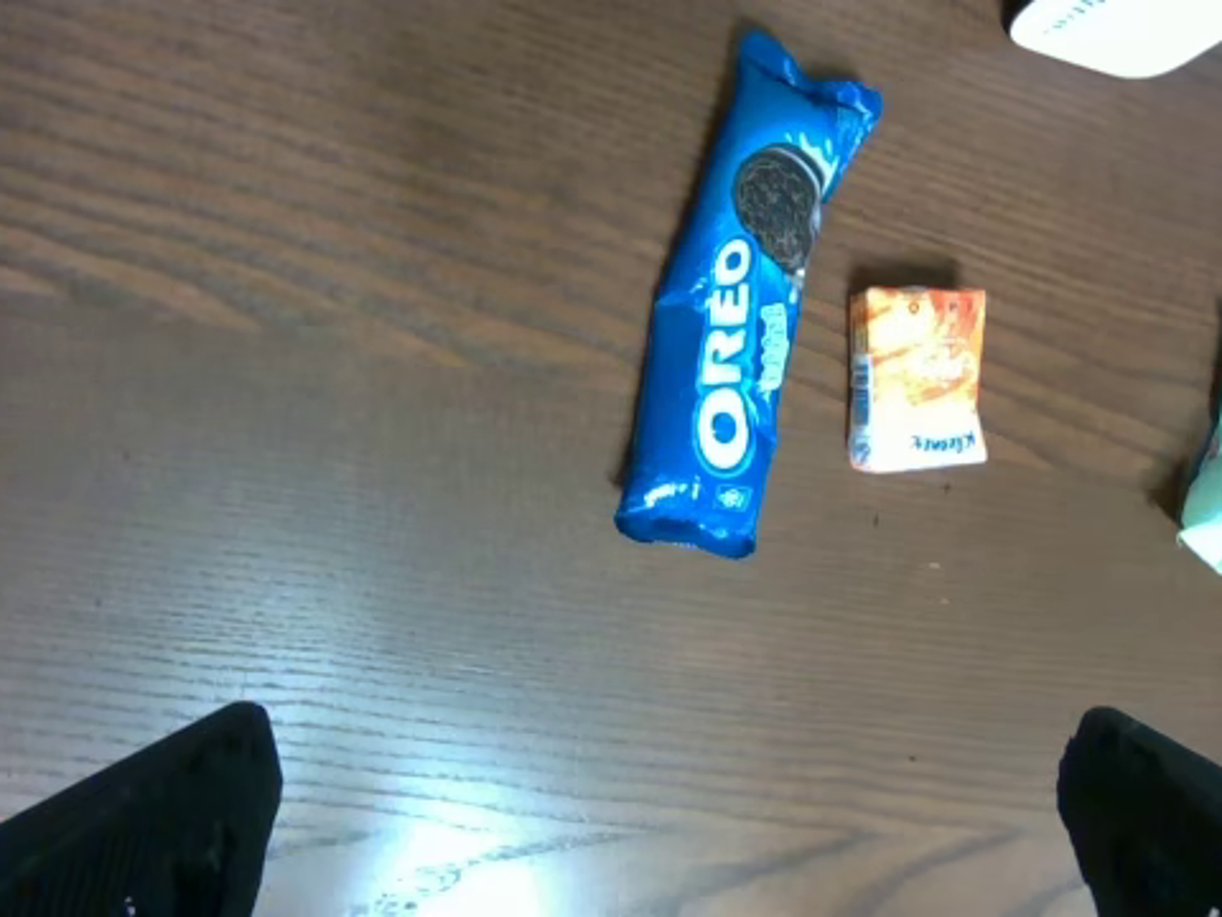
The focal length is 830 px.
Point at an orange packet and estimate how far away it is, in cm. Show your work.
Position in the image: (917, 327)
Endpoints: (917, 289), (917, 467)
Span in pixels = 467 - 289 = 178 px
Physical span ~ 7.2 cm
Distance = focal length * physical span / span in pixels = 830 * 7.2 / 178 = 33.6 cm
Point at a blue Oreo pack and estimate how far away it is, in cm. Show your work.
Position in the image: (798, 126)
Endpoints: (670, 541), (806, 76)
Span in pixels = sqrt((806 - 670)**2 + (541 - 76)**2) = 484 px
Physical span ~ 18.6 cm
Distance = focal length * physical span / span in pixels = 830 * 18.6 / 484 = 31.9 cm
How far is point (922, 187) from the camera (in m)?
0.358
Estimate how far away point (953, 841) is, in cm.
39.3
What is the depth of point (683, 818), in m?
0.353
